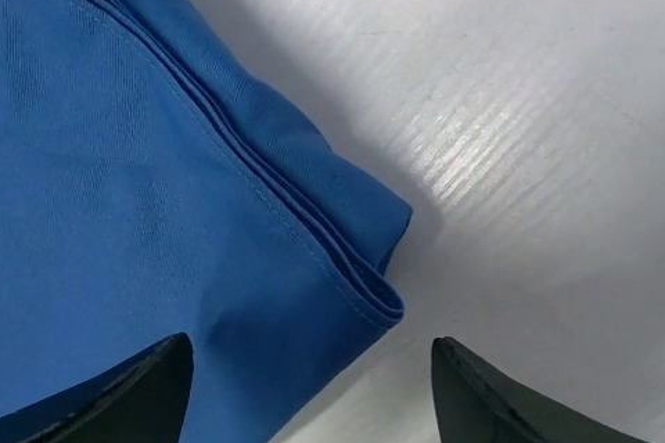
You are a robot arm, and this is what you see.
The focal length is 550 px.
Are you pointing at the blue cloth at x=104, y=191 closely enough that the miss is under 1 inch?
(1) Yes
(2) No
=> 2
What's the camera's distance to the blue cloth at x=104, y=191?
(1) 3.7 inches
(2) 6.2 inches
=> 2
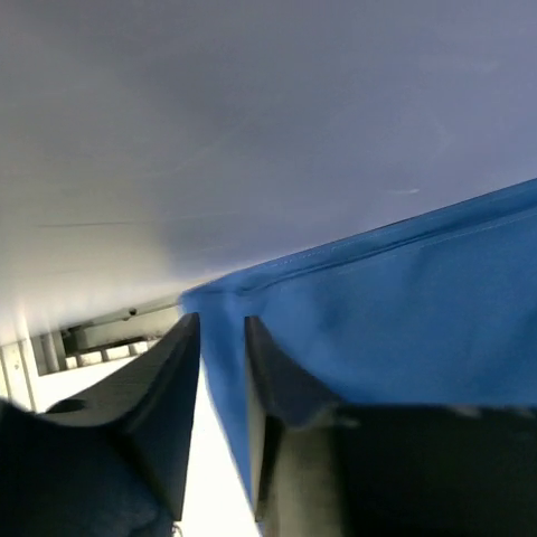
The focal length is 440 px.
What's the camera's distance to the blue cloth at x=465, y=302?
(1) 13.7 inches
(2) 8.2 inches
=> 2
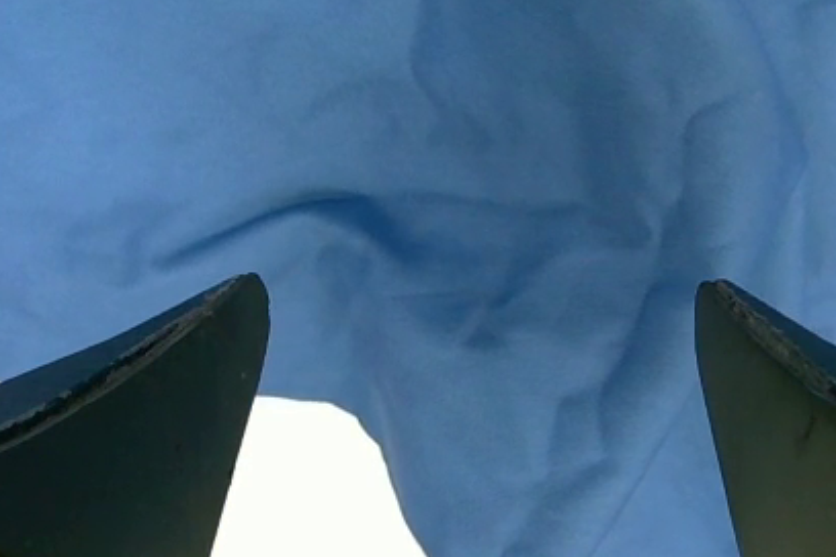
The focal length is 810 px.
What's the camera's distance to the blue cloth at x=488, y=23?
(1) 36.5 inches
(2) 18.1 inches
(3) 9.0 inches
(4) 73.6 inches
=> 3
